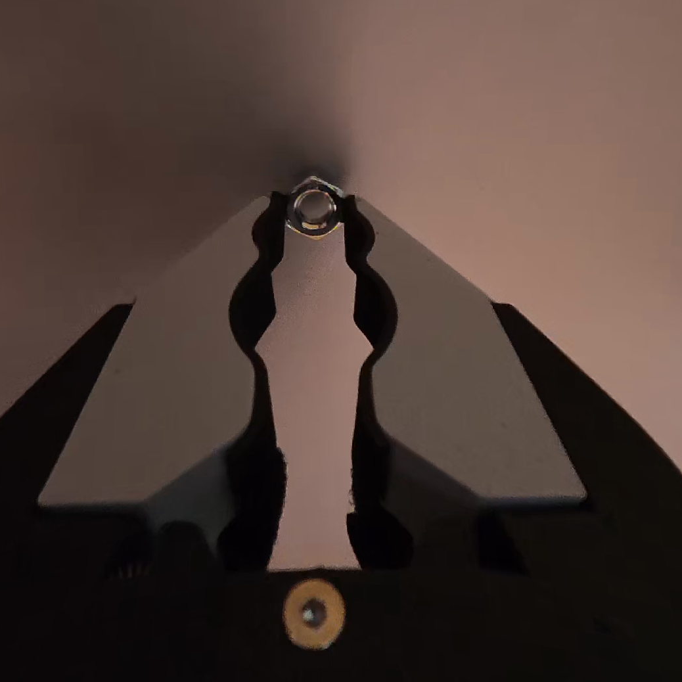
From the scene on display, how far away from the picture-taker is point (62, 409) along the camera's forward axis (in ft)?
0.251

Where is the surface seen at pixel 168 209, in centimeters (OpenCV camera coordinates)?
(-5.2, -4.1, 15.2)

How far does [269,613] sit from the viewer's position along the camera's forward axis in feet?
0.182

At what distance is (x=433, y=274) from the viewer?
0.101 metres

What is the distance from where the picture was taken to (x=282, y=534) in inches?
9.29

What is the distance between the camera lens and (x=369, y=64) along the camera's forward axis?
0.444 feet

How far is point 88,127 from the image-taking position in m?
0.136

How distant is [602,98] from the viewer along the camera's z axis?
0.488ft

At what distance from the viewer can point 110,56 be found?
126 mm

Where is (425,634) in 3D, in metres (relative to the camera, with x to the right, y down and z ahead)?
(0.008, 0.026, 0.055)

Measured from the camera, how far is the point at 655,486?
0.071 meters

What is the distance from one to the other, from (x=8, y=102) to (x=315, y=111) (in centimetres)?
8.3

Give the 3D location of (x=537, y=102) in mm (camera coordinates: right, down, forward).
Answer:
(58, -72, 147)
